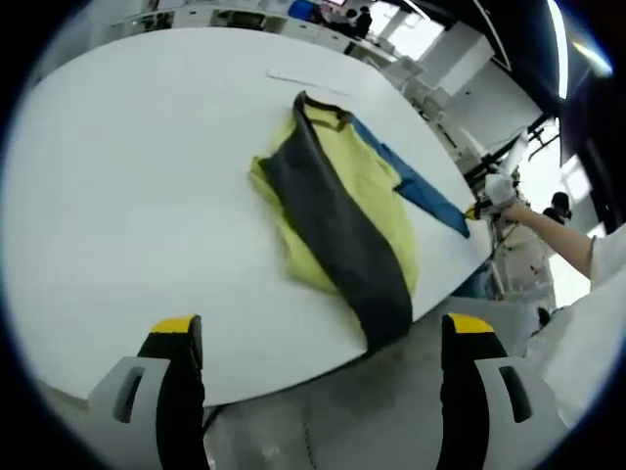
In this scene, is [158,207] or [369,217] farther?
[369,217]

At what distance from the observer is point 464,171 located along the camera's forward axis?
183.5cm

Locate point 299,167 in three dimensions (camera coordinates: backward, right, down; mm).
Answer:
(-246, -26, -76)

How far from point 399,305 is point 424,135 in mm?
684

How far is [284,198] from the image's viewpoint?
0.728 feet

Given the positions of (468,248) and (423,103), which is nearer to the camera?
(468,248)

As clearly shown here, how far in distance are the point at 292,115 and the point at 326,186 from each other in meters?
0.188

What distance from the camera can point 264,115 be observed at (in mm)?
316

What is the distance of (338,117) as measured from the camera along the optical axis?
39.3cm

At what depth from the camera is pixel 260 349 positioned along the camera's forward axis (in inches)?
6.66

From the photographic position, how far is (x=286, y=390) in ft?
0.563

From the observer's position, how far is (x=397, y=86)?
6.308ft

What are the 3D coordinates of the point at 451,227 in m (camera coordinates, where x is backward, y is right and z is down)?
(-0.435, 0.317, -0.006)

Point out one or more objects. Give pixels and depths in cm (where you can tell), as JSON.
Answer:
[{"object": "white table", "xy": [127, 196]}, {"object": "shirt", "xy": [342, 211], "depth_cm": 26.0}]

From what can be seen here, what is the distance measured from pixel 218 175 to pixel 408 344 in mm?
354

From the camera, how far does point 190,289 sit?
164mm

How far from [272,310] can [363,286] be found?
0.099 metres

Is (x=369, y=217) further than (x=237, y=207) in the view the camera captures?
Yes
